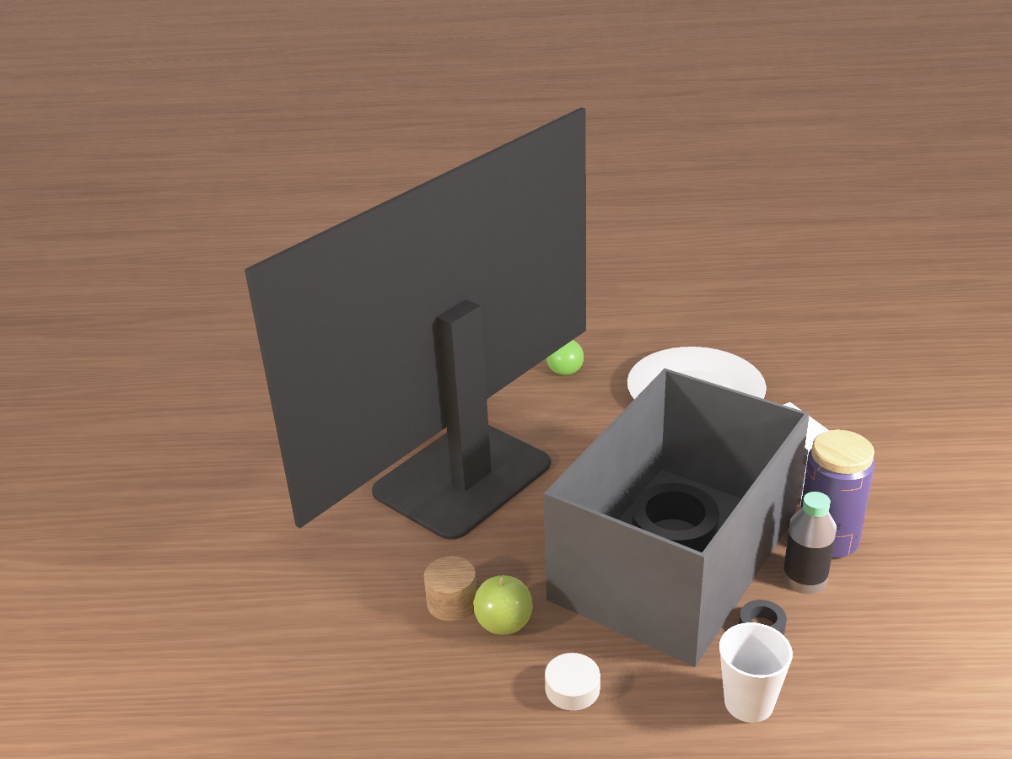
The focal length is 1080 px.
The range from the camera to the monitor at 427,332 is 1.35 meters.
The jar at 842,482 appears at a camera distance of 1.29 meters.
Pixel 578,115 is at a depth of 1.44 meters.
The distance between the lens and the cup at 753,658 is 1.19 meters.
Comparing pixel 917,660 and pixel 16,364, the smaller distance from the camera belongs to pixel 917,660.
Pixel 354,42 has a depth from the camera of 3.28 meters.
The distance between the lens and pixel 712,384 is 1.40 meters.
